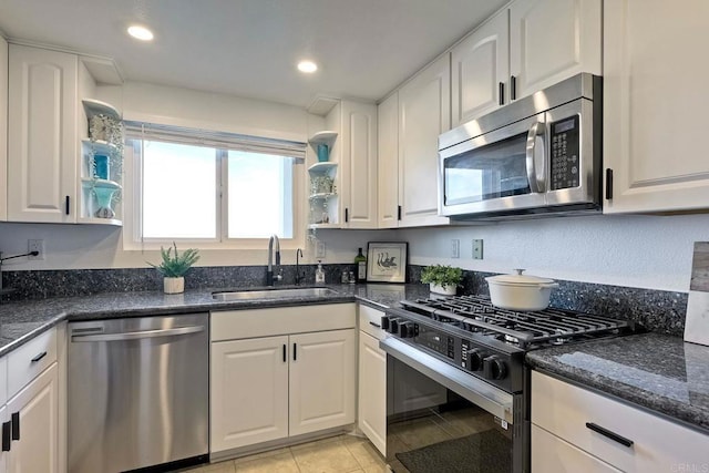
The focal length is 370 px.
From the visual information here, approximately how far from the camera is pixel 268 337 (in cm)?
208

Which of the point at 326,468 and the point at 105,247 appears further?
the point at 105,247

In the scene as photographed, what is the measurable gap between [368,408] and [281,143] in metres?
1.96

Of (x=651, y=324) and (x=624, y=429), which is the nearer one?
(x=624, y=429)

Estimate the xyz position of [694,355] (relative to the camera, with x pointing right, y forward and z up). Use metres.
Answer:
(0.99, 1.08, -0.35)

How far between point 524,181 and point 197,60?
6.20 feet

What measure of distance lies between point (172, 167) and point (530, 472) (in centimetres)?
263

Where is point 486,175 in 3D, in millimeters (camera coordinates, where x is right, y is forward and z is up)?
(591, 1657, 272)

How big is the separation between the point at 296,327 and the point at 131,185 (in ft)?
4.83

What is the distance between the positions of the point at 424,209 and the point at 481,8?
1.04m

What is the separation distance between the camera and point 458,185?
72.1 inches

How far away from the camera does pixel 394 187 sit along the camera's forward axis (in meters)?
2.52

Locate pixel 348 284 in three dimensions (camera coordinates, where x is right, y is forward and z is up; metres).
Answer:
(-0.05, 2.89, -0.37)

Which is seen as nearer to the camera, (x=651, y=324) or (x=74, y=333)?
(x=651, y=324)

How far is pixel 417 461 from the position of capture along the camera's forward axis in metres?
1.62

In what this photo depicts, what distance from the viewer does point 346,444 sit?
2191mm

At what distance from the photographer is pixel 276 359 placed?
6.88 ft

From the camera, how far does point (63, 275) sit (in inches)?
87.9

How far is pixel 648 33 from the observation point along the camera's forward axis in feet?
3.71

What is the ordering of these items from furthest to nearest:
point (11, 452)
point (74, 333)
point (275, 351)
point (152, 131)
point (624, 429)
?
point (152, 131), point (275, 351), point (74, 333), point (11, 452), point (624, 429)

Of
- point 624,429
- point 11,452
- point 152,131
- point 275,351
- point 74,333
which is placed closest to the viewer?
point 624,429

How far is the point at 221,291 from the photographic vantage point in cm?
246

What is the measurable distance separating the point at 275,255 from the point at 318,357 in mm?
889
